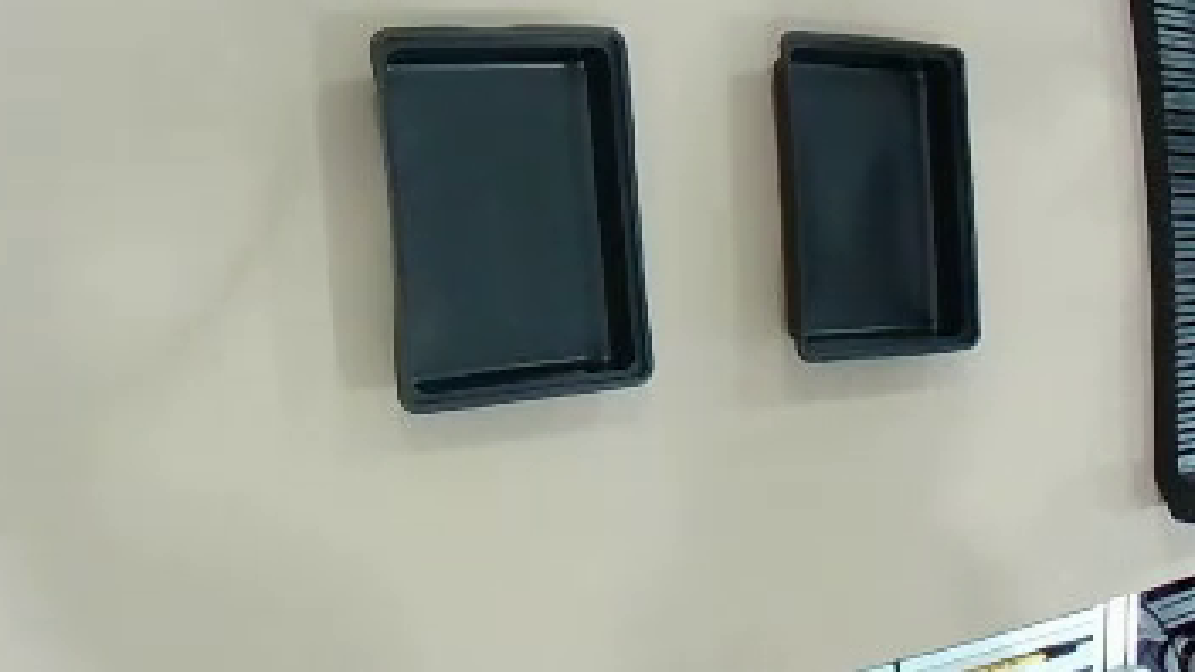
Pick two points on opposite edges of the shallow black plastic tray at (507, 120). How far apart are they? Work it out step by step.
True size ≈ 18.9 cm
Edge pixels: (500, 28), (525, 398)
Size in the image = √((525 - 500)² + (398 - 28)²) = 371 px
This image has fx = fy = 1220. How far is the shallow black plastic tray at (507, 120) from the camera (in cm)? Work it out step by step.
Depth = focal length · true size / size in the image = 1220 · 18.9 / 371 = 62.2 cm
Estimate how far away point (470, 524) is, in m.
0.642
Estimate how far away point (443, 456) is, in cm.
63.4
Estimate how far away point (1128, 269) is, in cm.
81.8
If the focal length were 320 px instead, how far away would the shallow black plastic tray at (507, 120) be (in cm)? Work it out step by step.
Depth = focal length · true size / size in the image = 320 · 18.9 / 371 = 16.3 cm
